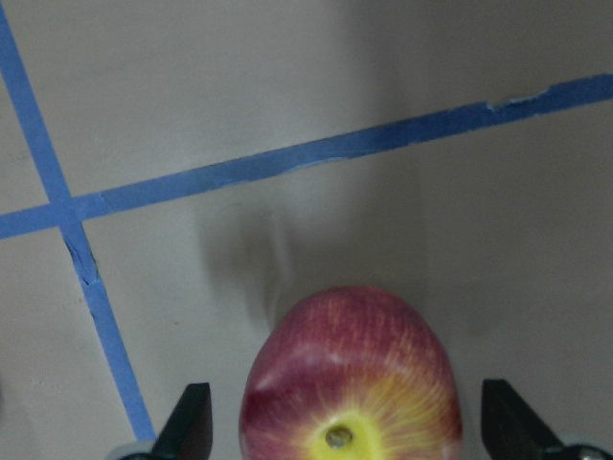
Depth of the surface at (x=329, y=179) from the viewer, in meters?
0.177 meters
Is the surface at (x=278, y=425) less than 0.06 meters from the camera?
No
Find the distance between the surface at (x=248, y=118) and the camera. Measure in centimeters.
17.3 centimeters
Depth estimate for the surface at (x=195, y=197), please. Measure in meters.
0.181 meters
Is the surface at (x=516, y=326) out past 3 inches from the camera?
Yes
